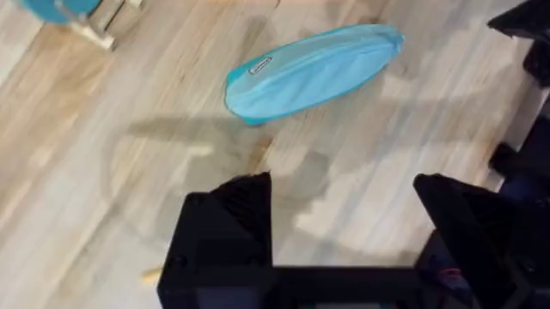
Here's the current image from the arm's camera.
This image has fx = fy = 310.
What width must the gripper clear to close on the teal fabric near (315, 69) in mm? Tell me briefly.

To grasp the teal fabric near (315, 69), the gripper must open about 81 millimetres.

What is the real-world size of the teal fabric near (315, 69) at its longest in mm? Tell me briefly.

The estimate for the length of the teal fabric near (315, 69) is 231 millimetres.

